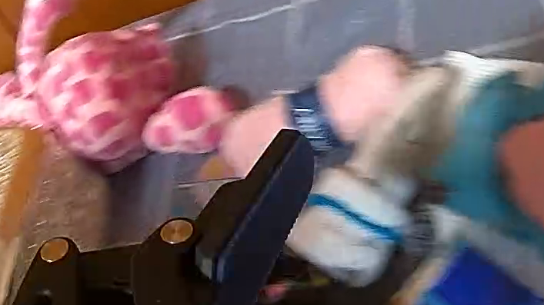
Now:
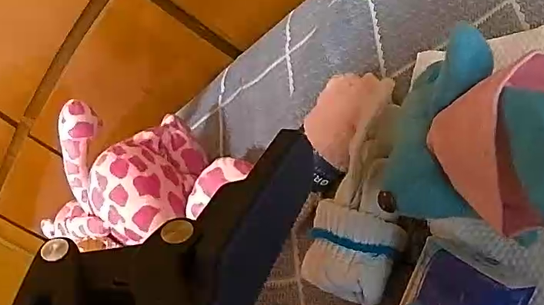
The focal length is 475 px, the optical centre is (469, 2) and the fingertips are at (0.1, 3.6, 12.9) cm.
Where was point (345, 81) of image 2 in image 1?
[380, 54]
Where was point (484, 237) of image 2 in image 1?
[517, 247]
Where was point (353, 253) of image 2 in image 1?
[361, 230]
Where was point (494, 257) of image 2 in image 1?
[517, 266]
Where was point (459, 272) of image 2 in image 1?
[487, 273]
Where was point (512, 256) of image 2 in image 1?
[533, 268]
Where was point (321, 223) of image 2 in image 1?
[329, 192]
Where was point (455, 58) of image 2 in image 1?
out of view
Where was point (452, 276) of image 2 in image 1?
[479, 276]
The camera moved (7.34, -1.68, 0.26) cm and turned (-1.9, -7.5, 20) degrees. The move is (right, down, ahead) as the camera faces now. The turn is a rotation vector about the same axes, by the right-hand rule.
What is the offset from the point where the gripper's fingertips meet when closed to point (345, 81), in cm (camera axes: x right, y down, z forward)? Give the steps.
In image 1: (380, 54)
Lens distortion: small
With the camera's turn undone = (380, 54) rotated by (1.9, 7.5, -20) degrees = (462, 54)
Disparity in x = 462 − 345 = 117 px
Pixels from centre = 462 − 469 = -7 px
Depth = (focal length × move right − pixels from centre × move ahead) ÷ disparity = (475 × 7.34 − (-7) × 0.26) ÷ 117 = (3486.5 − (-1.82)) ÷ 117 = 3488.32 ÷ 117 = 29.8 cm
Right of the camera ≈ -8.1 cm
Down from the camera ≈ 5.1 cm
From the fingertips = (right, down, depth) − fingertips = (-8.1, 5.1, 29.8) − (0.1, 3.6, 12.9) = (-8.2, 1.5, 16.9) cm
Would the fingertips close on that exact spot? no
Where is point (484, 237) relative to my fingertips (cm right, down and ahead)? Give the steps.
In image 1: (517, 247)
Lens distortion: noticeable, but triangulation still works here
With the camera's turn undone = (517, 247) rotated by (1.9, 7.5, -20) degrees = (659, 193)
Disparity in x = 659 − 484 = 175 px
Pixels from centre = 659 − 469 = 190 px
Depth = (focal length × move right − pixels from centre × move ahead) ÷ disparity = (475 × 7.34 − 190 × 0.26) ÷ 175 = (3486.5 − 49.4) ÷ 175 = 3437.1 ÷ 175 = 19.6 cm
Right of the camera ≈ 0.7 cm
Down from the camera ≈ 10.6 cm
From the fingertips = (right, down, depth) − fingertips = (0.7, 10.6, 19.6) − (0.1, 3.6, 12.9) = (0.6, 7.0, 6.7) cm
Would the fingertips close on that exact spot? no
